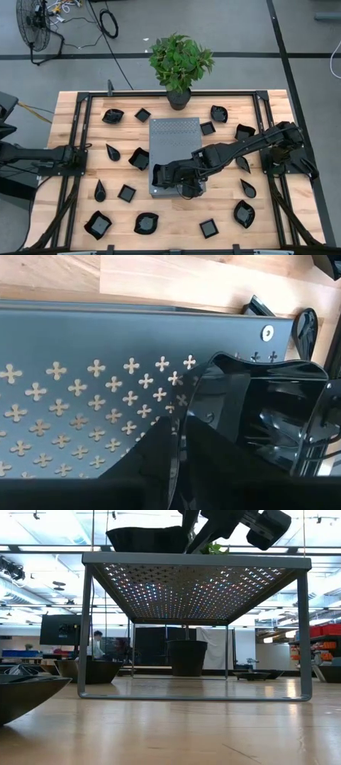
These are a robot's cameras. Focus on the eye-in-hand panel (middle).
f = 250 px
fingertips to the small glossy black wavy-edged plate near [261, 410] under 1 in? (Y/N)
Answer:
N
